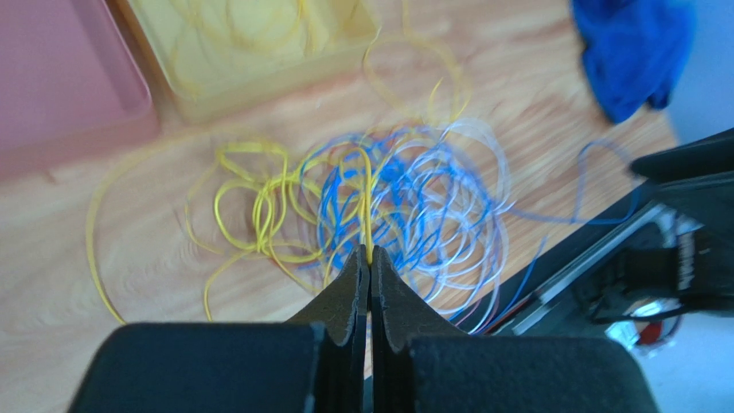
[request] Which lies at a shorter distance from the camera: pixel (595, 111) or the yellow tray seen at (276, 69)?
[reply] The yellow tray seen at (276, 69)
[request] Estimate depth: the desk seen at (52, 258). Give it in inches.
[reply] Roughly 10.3 in
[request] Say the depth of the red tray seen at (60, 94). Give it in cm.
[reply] Roughly 27.6 cm
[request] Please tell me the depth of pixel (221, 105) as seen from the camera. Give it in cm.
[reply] Roughly 29.7 cm
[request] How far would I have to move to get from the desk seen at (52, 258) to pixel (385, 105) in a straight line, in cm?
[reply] Roughly 30.8 cm
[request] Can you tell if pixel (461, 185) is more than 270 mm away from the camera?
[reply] Yes
